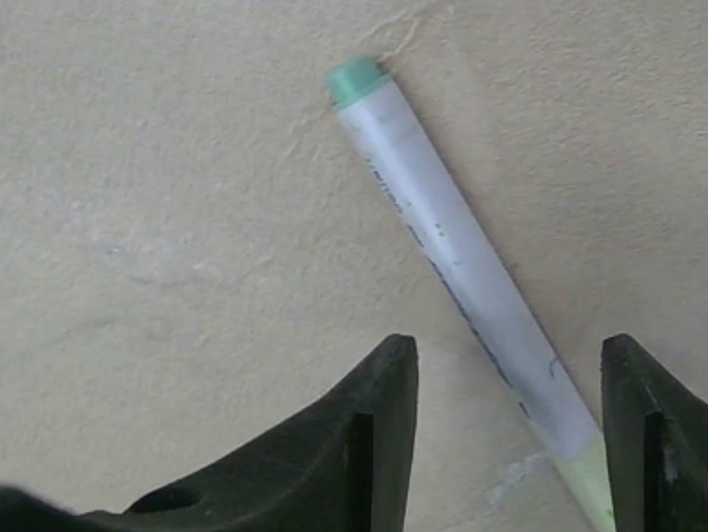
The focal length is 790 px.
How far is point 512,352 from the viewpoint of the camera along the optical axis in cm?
16.8

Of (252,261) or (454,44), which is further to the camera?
(252,261)

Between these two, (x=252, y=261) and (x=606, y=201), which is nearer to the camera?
(x=606, y=201)

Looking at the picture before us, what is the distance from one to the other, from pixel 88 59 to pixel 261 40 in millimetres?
35

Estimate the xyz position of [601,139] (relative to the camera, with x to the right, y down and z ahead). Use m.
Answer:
(0.049, -0.025, 0.151)

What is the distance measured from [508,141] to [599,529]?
9.5cm

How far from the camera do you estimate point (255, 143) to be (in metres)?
0.166

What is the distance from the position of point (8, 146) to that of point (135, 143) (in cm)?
2.7

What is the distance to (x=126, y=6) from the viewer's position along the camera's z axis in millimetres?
162

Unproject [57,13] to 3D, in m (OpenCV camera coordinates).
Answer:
(-0.056, -0.049, 0.165)

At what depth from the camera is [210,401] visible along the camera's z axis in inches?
7.43

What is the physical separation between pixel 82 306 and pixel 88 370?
16 mm

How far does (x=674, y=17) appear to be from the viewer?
5.52 inches

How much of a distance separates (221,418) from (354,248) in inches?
2.08

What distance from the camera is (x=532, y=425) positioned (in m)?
0.174

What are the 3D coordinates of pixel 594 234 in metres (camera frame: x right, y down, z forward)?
(0.050, -0.007, 0.157)

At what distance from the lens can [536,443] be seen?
17.6 centimetres

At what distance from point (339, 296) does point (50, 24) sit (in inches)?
3.03

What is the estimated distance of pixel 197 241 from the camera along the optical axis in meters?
0.176

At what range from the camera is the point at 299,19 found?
15.6 cm
